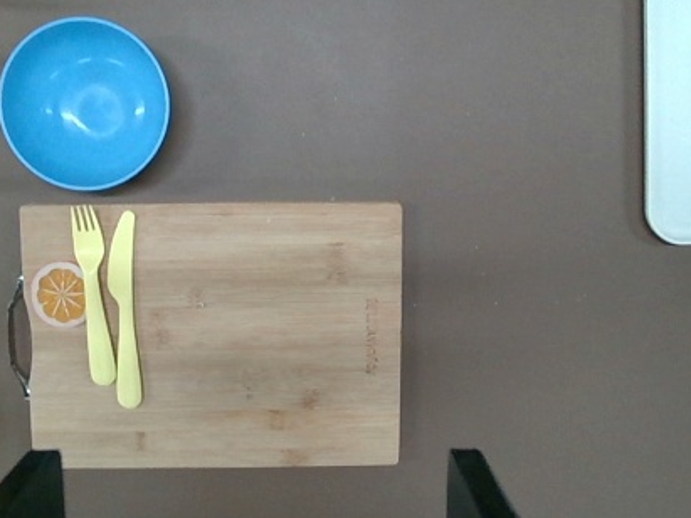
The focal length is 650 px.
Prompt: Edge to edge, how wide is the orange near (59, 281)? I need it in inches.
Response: 1.7 inches

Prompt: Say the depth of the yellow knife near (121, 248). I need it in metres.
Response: 0.557 metres

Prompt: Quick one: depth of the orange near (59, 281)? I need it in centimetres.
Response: 55.9 centimetres

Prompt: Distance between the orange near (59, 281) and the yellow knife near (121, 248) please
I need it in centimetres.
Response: 6.2 centimetres

